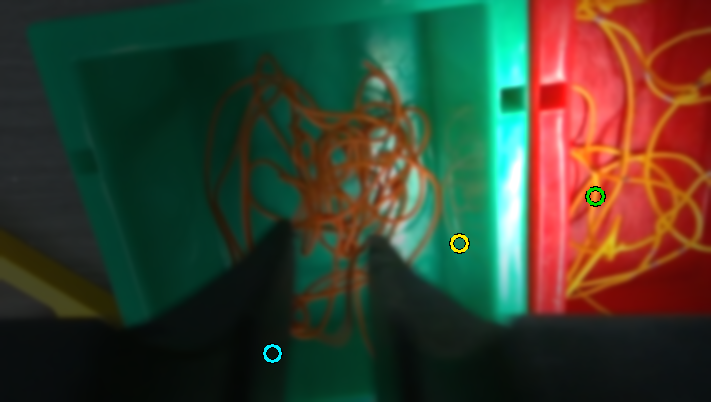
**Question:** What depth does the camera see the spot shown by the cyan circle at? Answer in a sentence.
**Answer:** The camera sees the spot shown by the cyan circle at a depth of 9.6 cm.

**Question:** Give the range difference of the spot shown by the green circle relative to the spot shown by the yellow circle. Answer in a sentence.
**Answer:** Seen from the camera, the spot shown by the green circle lies further off than the spot shown by the yellow circle by about 3.0 cm.

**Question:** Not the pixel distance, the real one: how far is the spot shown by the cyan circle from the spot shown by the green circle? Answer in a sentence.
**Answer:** The spot shown by the cyan circle and the spot shown by the green circle sit about 17.3 cm from each other.

